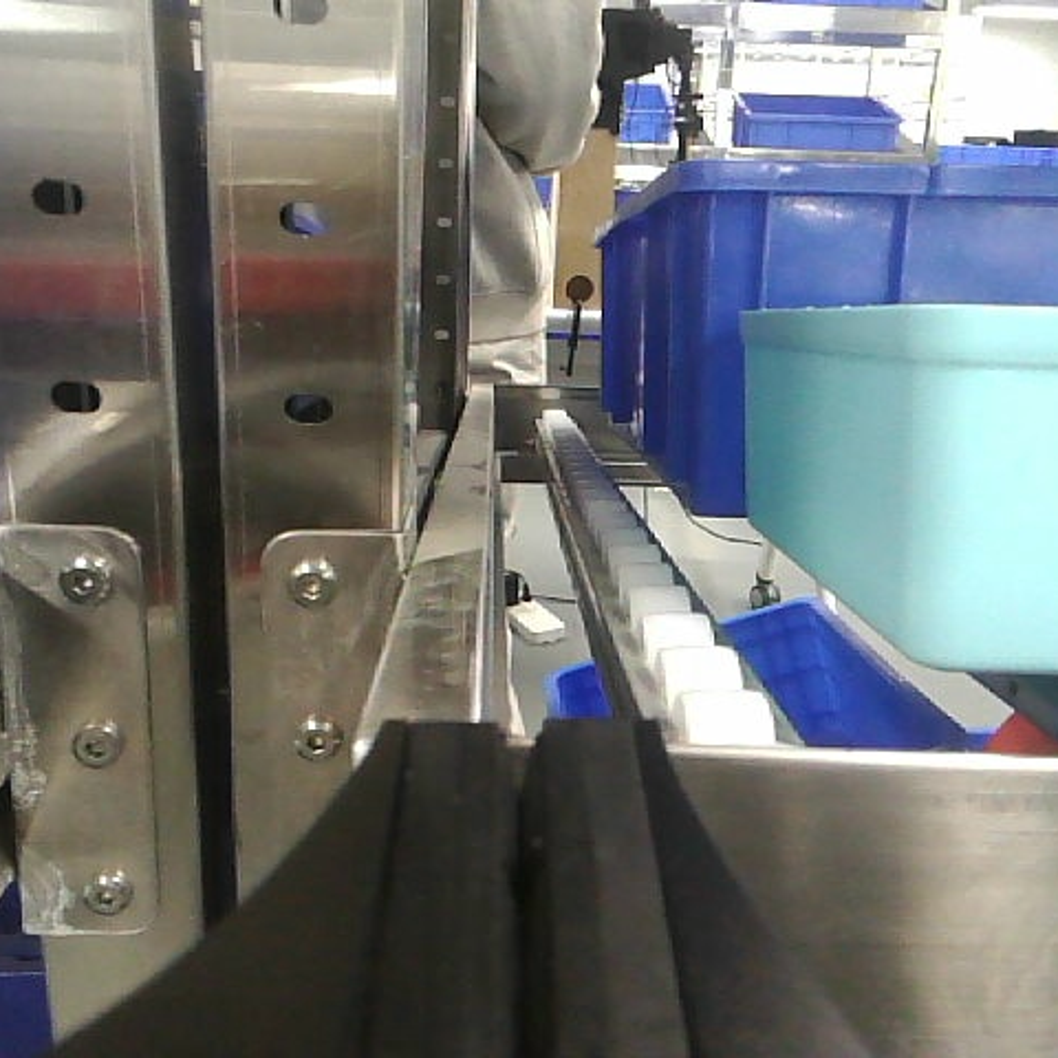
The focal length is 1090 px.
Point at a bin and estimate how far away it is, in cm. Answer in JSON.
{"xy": [988, 483], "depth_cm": 30.3}
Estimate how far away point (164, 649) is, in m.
0.28
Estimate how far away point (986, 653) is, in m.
0.31
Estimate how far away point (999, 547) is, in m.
0.31
